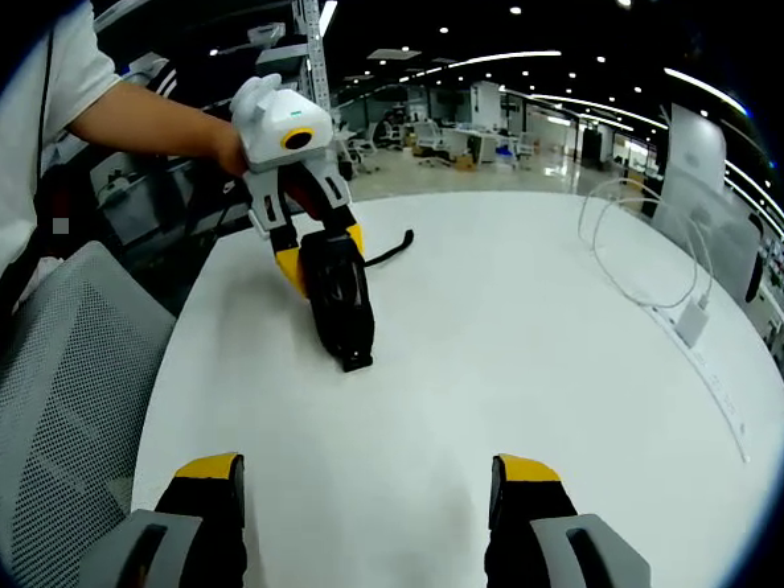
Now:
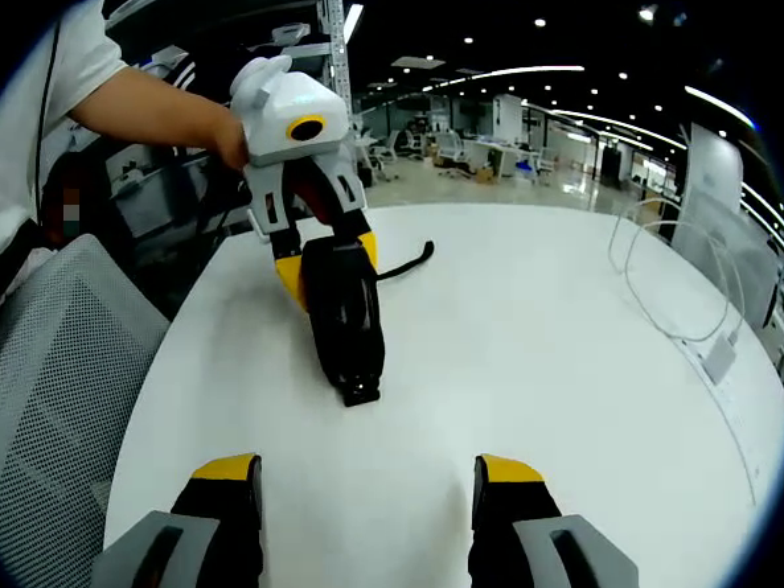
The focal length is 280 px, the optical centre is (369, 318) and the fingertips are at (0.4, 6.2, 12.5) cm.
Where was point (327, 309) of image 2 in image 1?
[325, 291]
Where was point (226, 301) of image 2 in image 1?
[227, 295]
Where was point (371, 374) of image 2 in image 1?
[364, 346]
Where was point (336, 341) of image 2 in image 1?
[332, 317]
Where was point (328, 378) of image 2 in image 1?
[327, 349]
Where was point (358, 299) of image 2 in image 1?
[350, 279]
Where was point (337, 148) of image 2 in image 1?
[324, 153]
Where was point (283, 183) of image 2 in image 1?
[278, 185]
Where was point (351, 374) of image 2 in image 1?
[346, 344]
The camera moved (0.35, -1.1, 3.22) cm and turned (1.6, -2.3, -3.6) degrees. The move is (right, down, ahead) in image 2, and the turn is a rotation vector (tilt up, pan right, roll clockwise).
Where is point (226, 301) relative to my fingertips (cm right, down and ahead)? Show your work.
Same point in image 1: (227, 295)
Lens distortion: small
Without the rotation = (227, 295) rotated by (-1.6, 2.3, 3.6) degrees = (243, 295)
Parallax in x = 243 - 226 = 17 px
Pixels from centre = 243 - 369 = -126 px
Depth = (focal length · move right - pixels from centre · move ahead) / parallax = (280 · 0.35 - (-126) · 3.22) / 17 = (98 - (-405.72)) / 17 = 503.72 / 17 = 29.6 cm
Right of the camera ≈ -16.6 cm
Down from the camera ≈ -1.9 cm
From the fingertips = (right, down, depth) - fingertips = (-16.6, -1.9, 29.6) - (0.4, 6.2, 12.5) = (-17.0, -8.1, 17.1) cm
Between the fingers? no
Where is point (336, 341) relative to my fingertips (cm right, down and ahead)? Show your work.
Same point in image 1: (332, 317)
Lens distortion: small
Without the rotation = (332, 317) rotated by (-1.6, 2.3, 3.6) degrees = (343, 323)
Parallax in y = 323 - 341 = -18 px
Pixels from centre = 323 - 318 = 5 px
Depth = (focal length · move down - pixels from centre · move ahead) / parallax = (280 · (-1.1) - 5 · 3.22) / (-18) = (-308 - 16.1) / (-18) = -324.1 / (-18) = 18.0 cm
Right of the camera = (x - centre x) · depth / focal length = (336 - 369) · 18.0 / 280 = -2.1 cm
Down from the camera = (y - centre y) · depth / focal length = (341 - 318) · 18.0 / 280 = 1.5 cm
From the fingertips = (right, down, depth) - fingertips = (-2.1, 1.5, 18.0) - (0.4, 6.2, 12.5) = (-2.5, -4.7, 5.5) cm
Between the fingers? no
